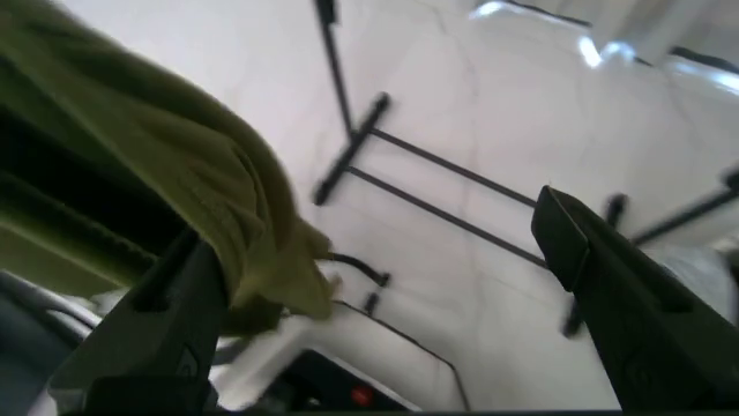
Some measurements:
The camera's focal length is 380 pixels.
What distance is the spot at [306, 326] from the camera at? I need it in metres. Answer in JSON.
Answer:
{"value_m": 0.707}
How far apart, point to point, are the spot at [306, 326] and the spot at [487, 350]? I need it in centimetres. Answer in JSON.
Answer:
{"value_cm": 46.4}
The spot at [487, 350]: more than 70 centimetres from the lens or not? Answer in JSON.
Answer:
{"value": true}
